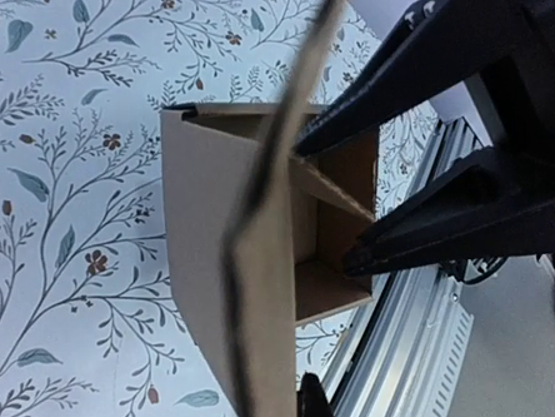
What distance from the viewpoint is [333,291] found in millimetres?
235

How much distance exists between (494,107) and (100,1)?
32.5 centimetres

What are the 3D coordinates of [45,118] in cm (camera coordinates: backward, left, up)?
(-26.0, 16.1, 5.9)

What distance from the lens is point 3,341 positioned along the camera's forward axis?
203mm

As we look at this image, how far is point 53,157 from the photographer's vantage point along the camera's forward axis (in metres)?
0.257

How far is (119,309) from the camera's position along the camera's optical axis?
9.98 inches

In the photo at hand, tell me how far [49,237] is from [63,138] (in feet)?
0.231

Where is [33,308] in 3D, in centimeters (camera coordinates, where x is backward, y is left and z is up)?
(-22.1, 14.4, -6.1)

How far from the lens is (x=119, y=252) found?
26.6cm

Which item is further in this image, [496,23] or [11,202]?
[11,202]

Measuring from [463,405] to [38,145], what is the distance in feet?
1.585

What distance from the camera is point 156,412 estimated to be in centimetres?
24.4

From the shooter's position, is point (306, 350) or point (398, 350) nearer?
point (306, 350)

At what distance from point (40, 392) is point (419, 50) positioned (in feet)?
0.824

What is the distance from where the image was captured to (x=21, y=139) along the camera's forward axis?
0.806 ft

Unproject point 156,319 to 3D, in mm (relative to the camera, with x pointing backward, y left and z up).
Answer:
(-266, 79, -74)

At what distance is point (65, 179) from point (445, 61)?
0.245m

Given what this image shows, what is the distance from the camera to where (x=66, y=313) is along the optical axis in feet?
0.763

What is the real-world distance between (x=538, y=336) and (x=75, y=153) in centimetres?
70.1

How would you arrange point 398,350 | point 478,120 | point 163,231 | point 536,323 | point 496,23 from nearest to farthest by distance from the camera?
point 496,23 < point 163,231 < point 398,350 < point 536,323 < point 478,120

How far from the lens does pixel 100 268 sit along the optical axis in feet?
0.839

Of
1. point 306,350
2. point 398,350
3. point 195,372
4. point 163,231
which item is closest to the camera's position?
point 195,372

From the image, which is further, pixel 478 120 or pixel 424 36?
pixel 478 120
